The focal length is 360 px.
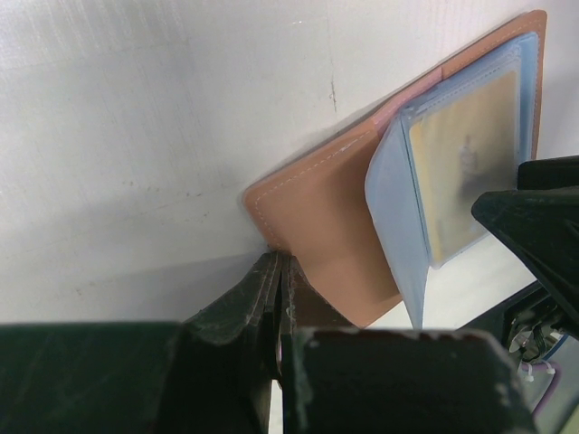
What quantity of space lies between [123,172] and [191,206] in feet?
0.081

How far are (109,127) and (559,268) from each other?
0.169 metres

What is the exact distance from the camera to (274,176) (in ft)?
0.434

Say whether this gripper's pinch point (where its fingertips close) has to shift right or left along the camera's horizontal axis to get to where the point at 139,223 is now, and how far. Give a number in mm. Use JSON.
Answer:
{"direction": "left", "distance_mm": 45}

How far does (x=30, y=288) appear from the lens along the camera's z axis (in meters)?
0.111

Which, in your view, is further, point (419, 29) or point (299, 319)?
point (419, 29)

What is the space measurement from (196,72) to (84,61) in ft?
0.097

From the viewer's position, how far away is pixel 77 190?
10.6 centimetres

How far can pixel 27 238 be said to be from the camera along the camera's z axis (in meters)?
0.105

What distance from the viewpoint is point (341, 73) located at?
0.421 ft

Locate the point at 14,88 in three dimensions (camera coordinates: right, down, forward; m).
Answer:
(-0.069, -0.033, 0.090)

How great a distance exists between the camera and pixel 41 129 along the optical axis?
96 mm

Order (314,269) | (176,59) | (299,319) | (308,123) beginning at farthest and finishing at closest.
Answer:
(314,269) → (308,123) → (176,59) → (299,319)

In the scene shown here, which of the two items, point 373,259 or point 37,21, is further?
point 373,259

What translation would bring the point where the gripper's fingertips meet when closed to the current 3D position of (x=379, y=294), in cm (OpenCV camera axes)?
(5.2, 2.3, 3.4)

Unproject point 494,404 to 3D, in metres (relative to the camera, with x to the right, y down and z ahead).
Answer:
(0.017, 0.016, 0.029)

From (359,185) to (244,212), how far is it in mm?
49

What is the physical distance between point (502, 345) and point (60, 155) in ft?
1.134

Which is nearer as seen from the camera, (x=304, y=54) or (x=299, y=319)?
(x=299, y=319)

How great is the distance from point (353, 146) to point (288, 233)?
0.043 m

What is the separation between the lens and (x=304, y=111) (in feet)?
0.419

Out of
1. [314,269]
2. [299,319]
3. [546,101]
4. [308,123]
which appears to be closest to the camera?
[299,319]

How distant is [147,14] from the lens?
0.095 m

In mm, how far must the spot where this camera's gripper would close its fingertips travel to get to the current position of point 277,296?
41

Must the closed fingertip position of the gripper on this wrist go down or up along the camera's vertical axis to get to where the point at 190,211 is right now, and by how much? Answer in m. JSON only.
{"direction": "up", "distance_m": 0.019}

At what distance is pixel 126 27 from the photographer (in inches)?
3.72

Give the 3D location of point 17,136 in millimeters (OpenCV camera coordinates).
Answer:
(-72, -22, 94)
